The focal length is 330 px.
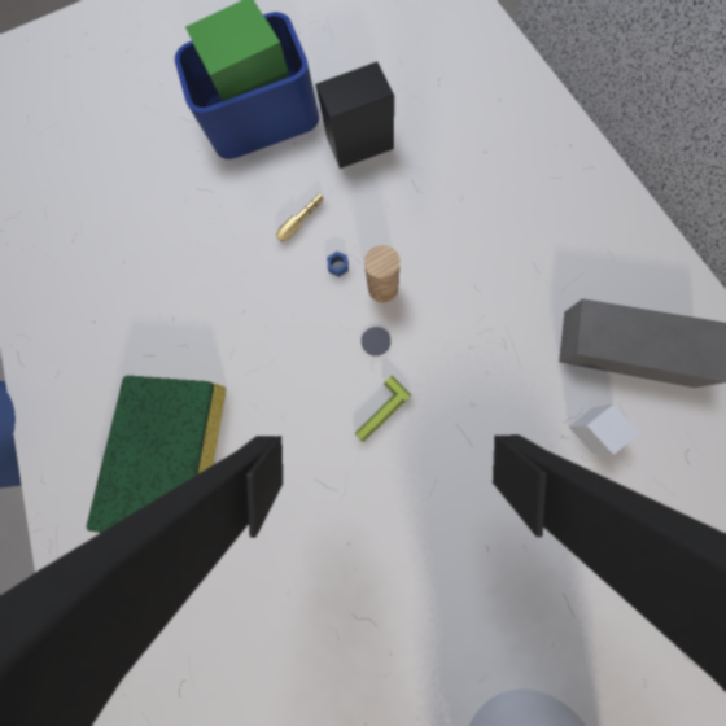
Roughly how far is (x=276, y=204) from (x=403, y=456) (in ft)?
0.77

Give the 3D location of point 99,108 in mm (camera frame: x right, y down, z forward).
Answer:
(-261, -252, 325)

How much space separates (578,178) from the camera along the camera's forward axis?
0.27 meters

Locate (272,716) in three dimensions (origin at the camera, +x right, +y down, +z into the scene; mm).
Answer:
(-55, 215, 200)

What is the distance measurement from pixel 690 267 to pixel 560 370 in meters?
0.13

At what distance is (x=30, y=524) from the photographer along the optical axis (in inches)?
9.37

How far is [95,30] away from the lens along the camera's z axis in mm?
351

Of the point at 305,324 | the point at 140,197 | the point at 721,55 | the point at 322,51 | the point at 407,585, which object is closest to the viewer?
the point at 407,585

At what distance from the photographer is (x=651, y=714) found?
18.6cm

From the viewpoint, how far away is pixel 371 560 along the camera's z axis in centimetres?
21.5

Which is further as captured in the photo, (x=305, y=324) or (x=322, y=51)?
(x=322, y=51)

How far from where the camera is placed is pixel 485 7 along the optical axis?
314 mm

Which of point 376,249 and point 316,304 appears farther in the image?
point 316,304

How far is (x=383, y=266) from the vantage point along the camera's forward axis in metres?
0.22

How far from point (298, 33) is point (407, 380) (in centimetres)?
36.4

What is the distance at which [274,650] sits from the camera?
0.21 meters

